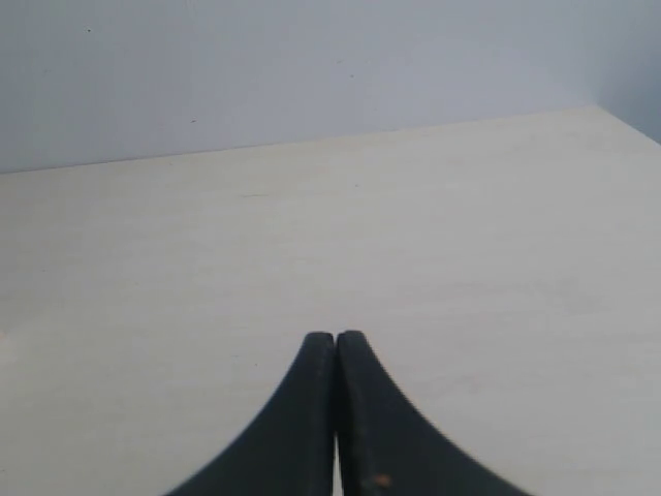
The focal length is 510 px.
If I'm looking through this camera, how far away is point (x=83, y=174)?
Close to 0.649 meters.
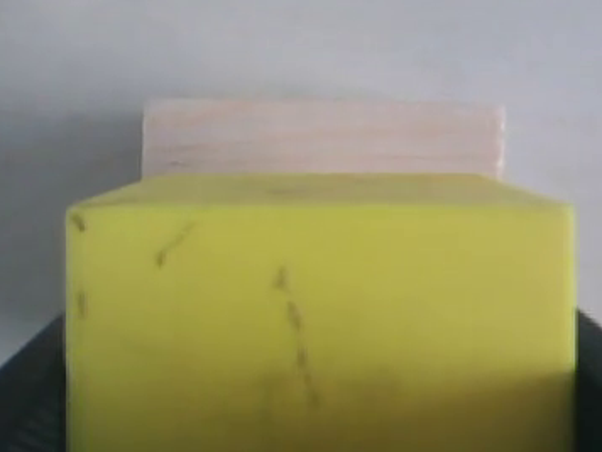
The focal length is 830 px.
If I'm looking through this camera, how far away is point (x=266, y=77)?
Close to 0.261 meters.
